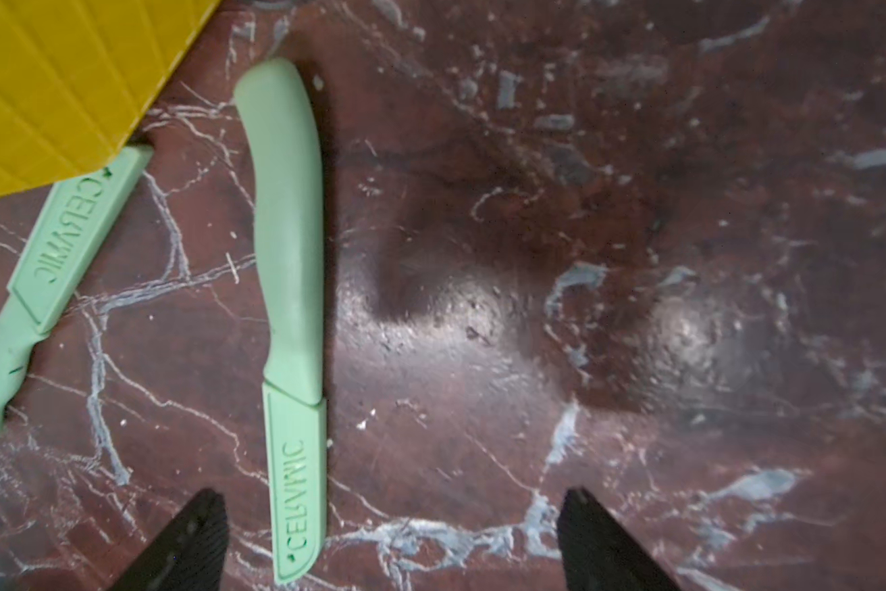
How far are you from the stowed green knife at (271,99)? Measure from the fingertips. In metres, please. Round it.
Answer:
0.09 metres
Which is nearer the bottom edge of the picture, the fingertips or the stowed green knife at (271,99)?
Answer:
the fingertips
